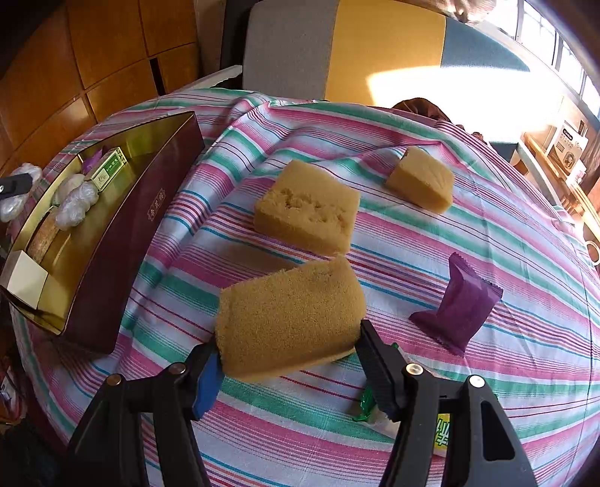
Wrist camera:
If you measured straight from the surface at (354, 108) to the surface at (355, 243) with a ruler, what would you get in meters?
0.218
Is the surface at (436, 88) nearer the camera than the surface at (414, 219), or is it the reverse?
surface at (414, 219)
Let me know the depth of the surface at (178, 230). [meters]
0.181
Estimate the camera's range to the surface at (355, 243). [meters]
0.179
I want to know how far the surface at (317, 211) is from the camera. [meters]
0.156
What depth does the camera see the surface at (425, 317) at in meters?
0.140
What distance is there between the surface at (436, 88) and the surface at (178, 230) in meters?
0.858
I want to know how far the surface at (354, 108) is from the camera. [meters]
0.261
